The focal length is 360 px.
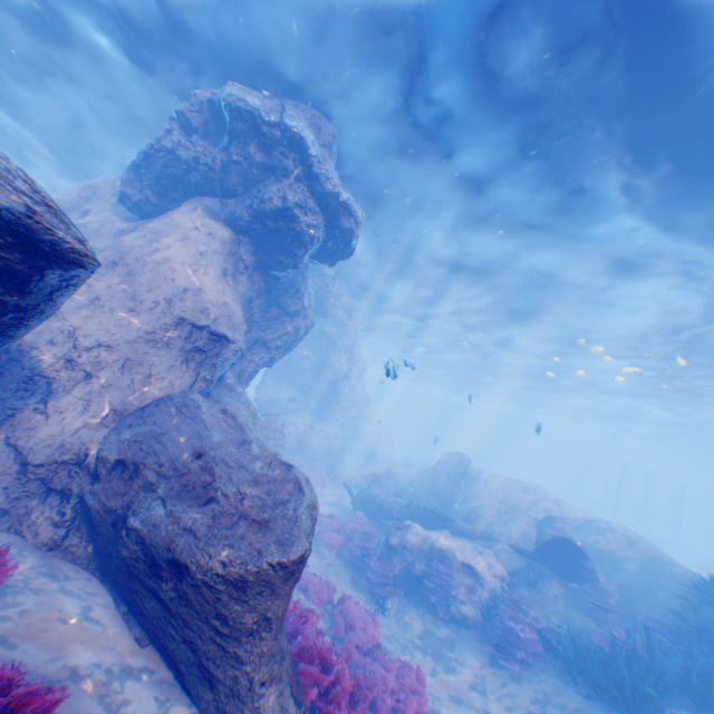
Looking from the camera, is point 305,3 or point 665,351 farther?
point 665,351

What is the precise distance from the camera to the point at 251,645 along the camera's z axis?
430 cm

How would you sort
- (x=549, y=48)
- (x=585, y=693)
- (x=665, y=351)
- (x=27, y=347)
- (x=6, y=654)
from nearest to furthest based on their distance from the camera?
(x=6, y=654)
(x=27, y=347)
(x=549, y=48)
(x=585, y=693)
(x=665, y=351)

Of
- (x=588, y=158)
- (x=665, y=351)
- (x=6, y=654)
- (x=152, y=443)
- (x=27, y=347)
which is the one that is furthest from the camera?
(x=665, y=351)

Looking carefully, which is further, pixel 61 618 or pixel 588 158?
pixel 588 158

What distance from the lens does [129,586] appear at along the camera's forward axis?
4.80m

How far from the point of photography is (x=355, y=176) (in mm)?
13555

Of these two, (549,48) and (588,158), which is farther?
(588,158)

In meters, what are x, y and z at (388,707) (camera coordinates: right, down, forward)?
(0.58, 6.38, 6.49)

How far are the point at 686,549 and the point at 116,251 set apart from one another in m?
62.3

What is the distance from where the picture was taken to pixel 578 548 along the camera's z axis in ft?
39.0

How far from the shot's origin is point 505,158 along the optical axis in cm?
1101

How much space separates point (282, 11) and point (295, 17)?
0.30 metres

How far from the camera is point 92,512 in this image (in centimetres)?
527

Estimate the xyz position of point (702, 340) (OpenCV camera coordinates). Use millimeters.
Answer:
(18256, -855, 18875)

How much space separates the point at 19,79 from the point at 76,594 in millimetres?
18058

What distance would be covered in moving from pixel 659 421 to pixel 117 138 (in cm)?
5118

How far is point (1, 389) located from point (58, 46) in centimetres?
1218

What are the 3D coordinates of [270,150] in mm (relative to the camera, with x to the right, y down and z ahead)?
(-2316, -5543, 9562)

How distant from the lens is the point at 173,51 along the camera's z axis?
1041cm

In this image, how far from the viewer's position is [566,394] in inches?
1483

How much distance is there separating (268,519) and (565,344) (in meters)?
24.9

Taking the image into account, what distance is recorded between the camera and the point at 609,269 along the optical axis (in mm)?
15008
